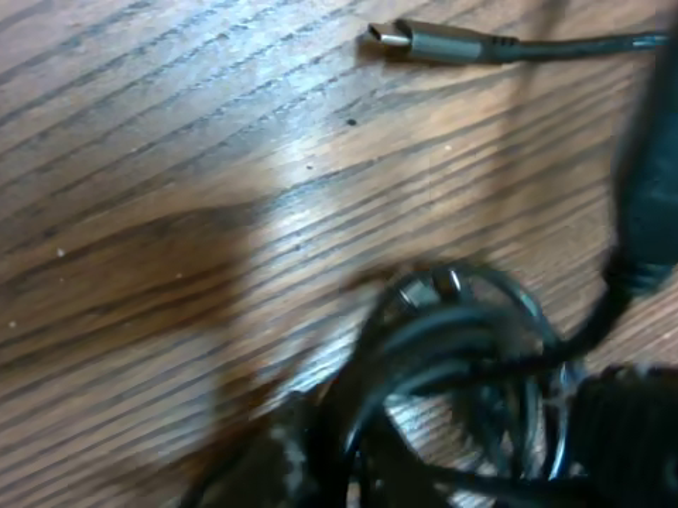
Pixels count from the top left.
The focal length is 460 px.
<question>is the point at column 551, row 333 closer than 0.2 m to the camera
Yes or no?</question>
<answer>Yes.</answer>
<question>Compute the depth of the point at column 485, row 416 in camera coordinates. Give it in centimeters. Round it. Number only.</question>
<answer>14</answer>
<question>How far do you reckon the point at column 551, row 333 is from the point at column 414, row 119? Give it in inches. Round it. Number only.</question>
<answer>3</answer>
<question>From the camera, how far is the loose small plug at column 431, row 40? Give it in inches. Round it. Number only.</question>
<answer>5</answer>
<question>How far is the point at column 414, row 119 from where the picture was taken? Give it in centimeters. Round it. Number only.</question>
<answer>12</answer>
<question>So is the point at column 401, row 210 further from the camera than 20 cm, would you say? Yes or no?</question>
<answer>No.</answer>
